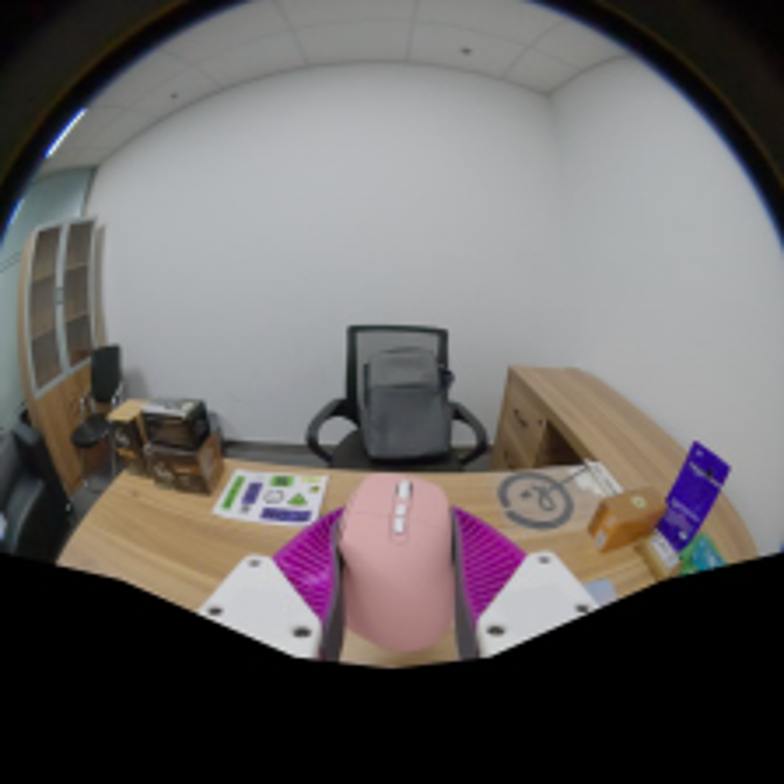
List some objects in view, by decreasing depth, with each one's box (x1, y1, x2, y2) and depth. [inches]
1. black office chair: [304, 326, 486, 472]; 49.4 in
2. gray backpack: [360, 346, 455, 462]; 43.8 in
3. wooden cabinet: [490, 368, 592, 472]; 43.4 in
4. white sticker sheet: [214, 469, 329, 525]; 19.8 in
5. brown cardboard box: [144, 434, 224, 494]; 18.2 in
6. brown cardboard box: [588, 486, 665, 553]; 13.6 in

